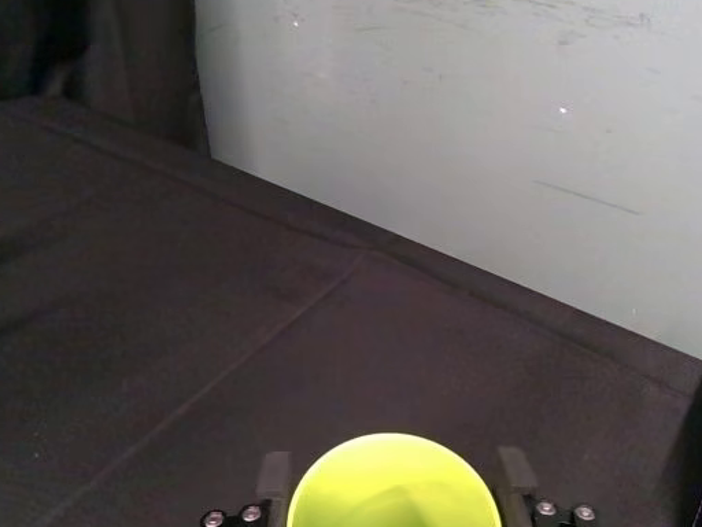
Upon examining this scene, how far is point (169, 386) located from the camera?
33.5 centimetres

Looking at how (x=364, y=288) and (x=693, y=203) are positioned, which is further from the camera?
(x=693, y=203)

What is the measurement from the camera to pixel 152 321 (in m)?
0.382

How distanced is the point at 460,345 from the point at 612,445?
0.110m

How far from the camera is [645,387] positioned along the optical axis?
12.98 inches

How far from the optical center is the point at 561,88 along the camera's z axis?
58.4 centimetres

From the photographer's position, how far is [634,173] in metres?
0.573

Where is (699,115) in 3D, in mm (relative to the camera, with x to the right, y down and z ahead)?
(331, -140, 511)

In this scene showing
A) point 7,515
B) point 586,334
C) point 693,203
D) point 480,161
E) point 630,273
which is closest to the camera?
point 7,515

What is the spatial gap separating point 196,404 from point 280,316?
0.090 m

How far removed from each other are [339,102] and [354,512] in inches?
27.38

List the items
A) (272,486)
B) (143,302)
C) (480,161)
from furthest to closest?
(480,161) → (143,302) → (272,486)

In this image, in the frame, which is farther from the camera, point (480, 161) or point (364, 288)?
point (480, 161)

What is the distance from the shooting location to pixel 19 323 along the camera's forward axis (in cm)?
38.1

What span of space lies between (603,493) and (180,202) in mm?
421

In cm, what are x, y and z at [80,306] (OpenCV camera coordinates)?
(-19.8, 3.2, 39.5)

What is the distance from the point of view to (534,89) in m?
0.604

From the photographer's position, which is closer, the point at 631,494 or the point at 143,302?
the point at 631,494

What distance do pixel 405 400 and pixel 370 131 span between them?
53.4 centimetres

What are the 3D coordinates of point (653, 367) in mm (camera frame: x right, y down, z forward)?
(197, 67, 343)

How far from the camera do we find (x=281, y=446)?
0.298 m

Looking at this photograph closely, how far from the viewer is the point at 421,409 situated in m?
0.319

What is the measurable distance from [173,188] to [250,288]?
0.182 meters
